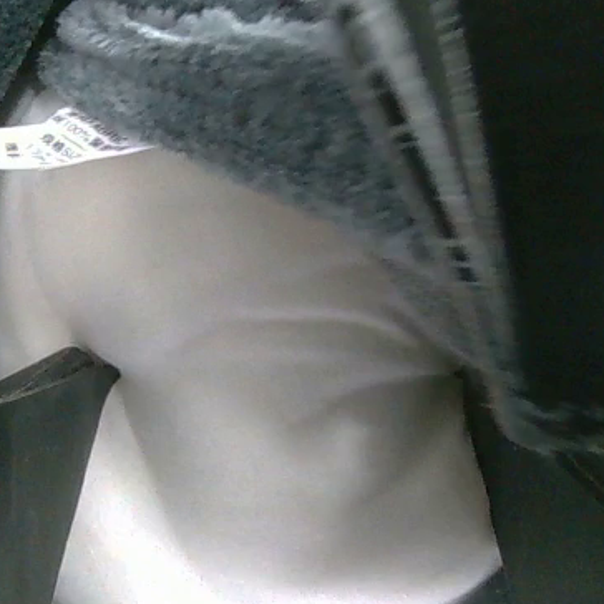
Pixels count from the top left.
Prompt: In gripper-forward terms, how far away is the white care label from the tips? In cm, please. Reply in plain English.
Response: Depth-wise, along the approach, the white care label lies in front of the fingers by 2.1cm.

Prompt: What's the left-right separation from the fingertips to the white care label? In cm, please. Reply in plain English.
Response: In the left-right direction, the white care label is displaced from the claw by 4.1cm to the left.

